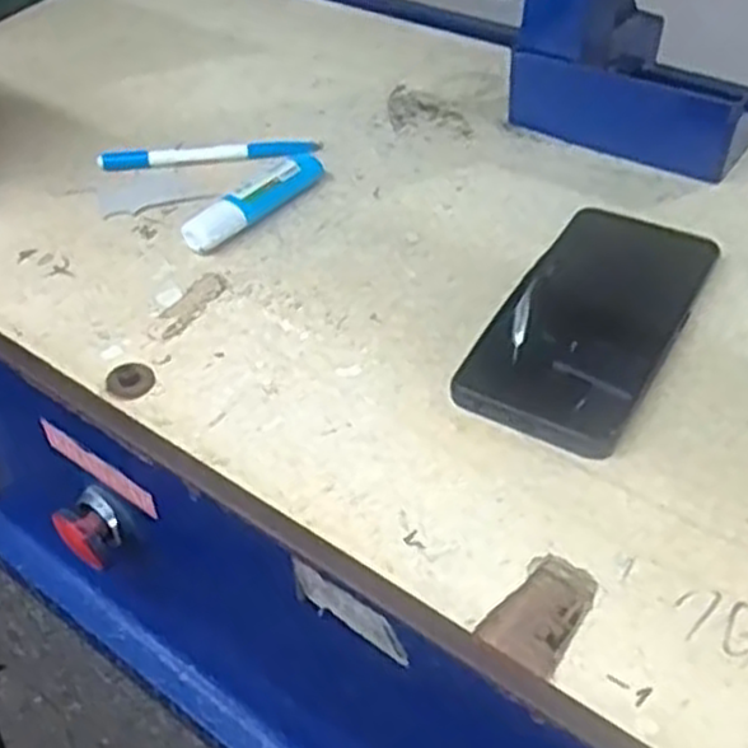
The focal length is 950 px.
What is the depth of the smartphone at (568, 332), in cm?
46.1
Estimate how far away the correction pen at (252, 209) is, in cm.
54.7
